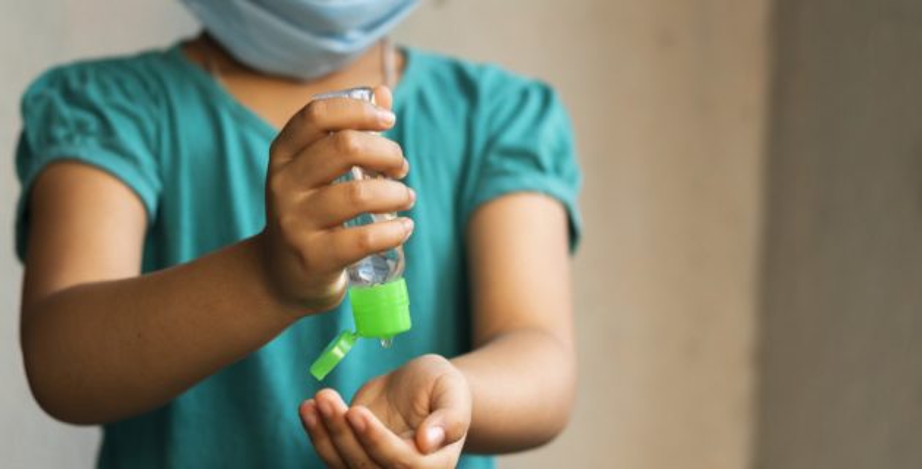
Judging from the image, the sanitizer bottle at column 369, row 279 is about 0.120 m long.
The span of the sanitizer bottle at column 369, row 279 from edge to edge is 0.027 m.
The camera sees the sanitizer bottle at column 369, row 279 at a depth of 0.840 m.
